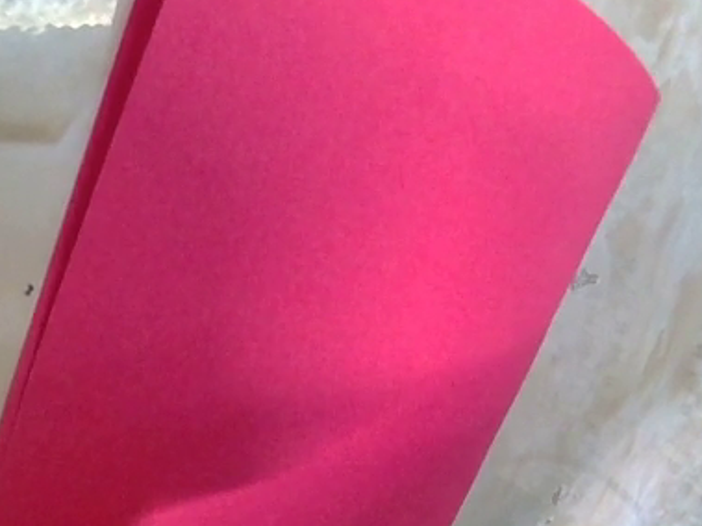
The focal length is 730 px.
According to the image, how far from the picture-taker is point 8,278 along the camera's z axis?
0.230ft

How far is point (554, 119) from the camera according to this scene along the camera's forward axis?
0.468 ft

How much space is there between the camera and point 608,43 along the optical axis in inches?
5.95

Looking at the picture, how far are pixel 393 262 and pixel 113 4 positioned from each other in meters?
0.060

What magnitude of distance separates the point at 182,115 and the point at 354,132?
0.029 metres

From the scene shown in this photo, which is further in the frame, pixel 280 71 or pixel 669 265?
pixel 669 265

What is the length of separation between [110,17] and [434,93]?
0.183 feet

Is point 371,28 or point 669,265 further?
point 669,265

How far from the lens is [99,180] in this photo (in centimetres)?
7.5

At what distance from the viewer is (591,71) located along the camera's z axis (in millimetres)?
148

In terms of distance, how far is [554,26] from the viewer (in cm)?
13.4

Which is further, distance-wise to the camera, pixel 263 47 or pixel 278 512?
pixel 278 512

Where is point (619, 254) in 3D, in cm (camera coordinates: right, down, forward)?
(6.5, -0.2, 19.2)

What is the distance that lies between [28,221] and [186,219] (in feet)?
0.064

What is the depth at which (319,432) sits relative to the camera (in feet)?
0.372

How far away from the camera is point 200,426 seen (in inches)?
3.72

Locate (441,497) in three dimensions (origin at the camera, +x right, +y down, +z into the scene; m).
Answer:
(0.018, 0.048, 0.151)

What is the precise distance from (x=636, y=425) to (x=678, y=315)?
0.037 metres

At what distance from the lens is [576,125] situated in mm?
150

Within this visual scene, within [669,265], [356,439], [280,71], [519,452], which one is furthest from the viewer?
[669,265]

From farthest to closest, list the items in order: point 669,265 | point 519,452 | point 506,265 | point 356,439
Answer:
point 669,265 → point 519,452 → point 506,265 → point 356,439

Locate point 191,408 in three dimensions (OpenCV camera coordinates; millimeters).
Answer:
(-21, 19, 92)

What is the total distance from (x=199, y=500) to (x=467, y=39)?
7.9 cm
